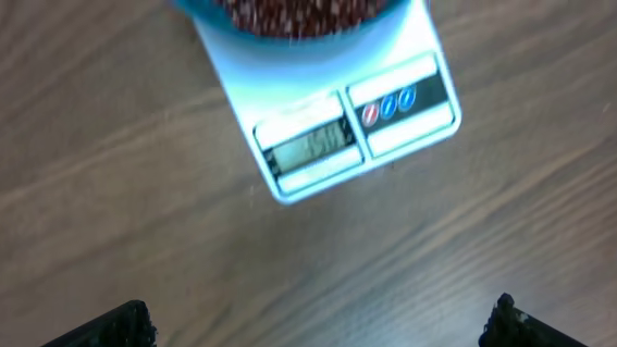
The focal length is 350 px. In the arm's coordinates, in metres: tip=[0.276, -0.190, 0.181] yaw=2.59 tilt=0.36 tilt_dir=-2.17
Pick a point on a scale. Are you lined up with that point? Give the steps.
Scale: at (342, 99)
Going straight down, the gripper lands at: (320, 216)
Error right in the picture: about 0.015 m
Error up in the picture: about 0.089 m
Picture right, in the arm's axes = (cos(yaw), sin(yaw)) = (cos(2.59), sin(2.59)) = (-0.852, 0.524)
Picture up, in the arm's axes = (-sin(yaw), cos(yaw)) = (-0.524, -0.852)
Move = error right * picture right + error up * picture up = 0.015 * (-0.852, 0.524) + 0.089 * (-0.524, -0.852) = (-0.059, -0.068) m
New position = tip + move = (0.276, -0.190) + (-0.059, -0.068) = (0.217, -0.258) m
Distance to move = sqrt((-0.059)^2 + (-0.068)^2) = 0.090 m
Lined up (within 0.02 m)? 0.090 >= 0.02, so no
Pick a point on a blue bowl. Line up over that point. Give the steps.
Blue bowl: at (211, 16)
Going straight down, the gripper lands at: (320, 216)
Error right in the picture: about -0.061 m
Error up in the picture: about 0.124 m
Picture right, in the arm's axes = (cos(yaw), sin(yaw)) = (cos(2.59), sin(2.59)) = (-0.852, 0.524)
Picture up, in the arm's axes = (-sin(yaw), cos(yaw)) = (-0.524, -0.852)
Move = error right * picture right + error up * picture up = -0.061 * (-0.852, 0.524) + 0.124 * (-0.524, -0.852) = (-0.013, -0.138) m
New position = tip + move = (0.276, -0.190) + (-0.013, -0.138) = (0.263, -0.328) m
Distance to move = sqrt((-0.013)^2 + (-0.138)^2) = 0.139 m
Lined up to begin with (within 0.02 m)? 0.139 >= 0.02, so no
